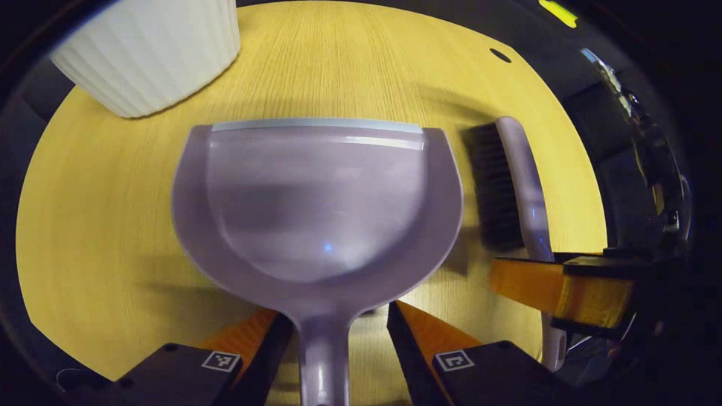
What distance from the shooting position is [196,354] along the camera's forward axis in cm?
5.9

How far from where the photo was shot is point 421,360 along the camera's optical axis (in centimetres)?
7.9

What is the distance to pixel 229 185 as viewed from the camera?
0.151 meters

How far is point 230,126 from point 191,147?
1.38 inches

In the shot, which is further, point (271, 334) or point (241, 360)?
point (271, 334)

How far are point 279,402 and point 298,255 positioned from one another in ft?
0.501

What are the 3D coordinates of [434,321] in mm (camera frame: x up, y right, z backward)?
(-71, 42, -111)

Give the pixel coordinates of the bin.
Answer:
(157, 42)

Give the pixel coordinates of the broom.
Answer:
(514, 183)

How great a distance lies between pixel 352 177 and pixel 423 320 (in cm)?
11.7

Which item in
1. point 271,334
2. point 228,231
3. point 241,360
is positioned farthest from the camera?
point 228,231

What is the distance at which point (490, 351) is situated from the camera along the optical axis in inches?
2.83

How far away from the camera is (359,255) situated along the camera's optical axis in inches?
6.29

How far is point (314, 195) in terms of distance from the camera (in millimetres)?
163

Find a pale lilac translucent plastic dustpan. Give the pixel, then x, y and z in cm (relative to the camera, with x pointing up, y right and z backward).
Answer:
[317,198], at (0.4, -3.0, -16.3)

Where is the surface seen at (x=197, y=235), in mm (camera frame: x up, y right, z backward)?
(-21, -101, -121)

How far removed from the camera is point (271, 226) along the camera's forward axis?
0.153 metres

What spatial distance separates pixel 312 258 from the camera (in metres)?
0.153

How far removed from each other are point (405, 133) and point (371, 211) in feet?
0.248
